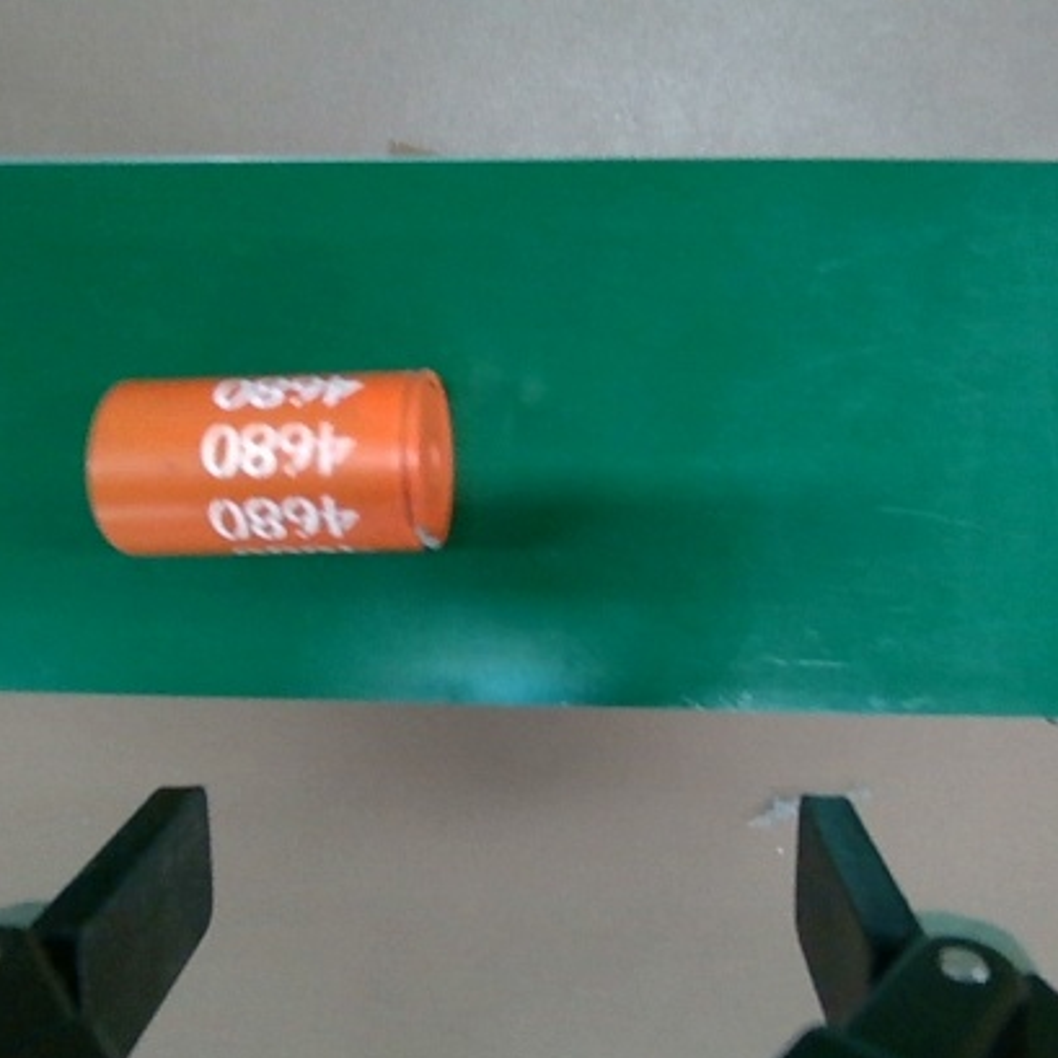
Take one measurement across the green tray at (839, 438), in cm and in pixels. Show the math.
Actual size ≈ 14.4 cm
Edges: (570, 702), (572, 164)
Size in the image = √((572 - 570)² + (702 - 164)²) = 538 px
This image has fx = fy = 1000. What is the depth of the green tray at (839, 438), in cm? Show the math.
Distance from the camera = focal length × actual size / size in the image = 1000 × 14.4 / 538 = 26.8 cm
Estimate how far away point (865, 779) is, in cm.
35.2
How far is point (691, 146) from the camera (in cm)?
32.2
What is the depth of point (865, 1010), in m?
0.10
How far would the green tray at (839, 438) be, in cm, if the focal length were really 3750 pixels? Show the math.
Distance from the camera = focal length × actual size / size in the image = 3750 × 14.4 / 538 = 100.4 cm
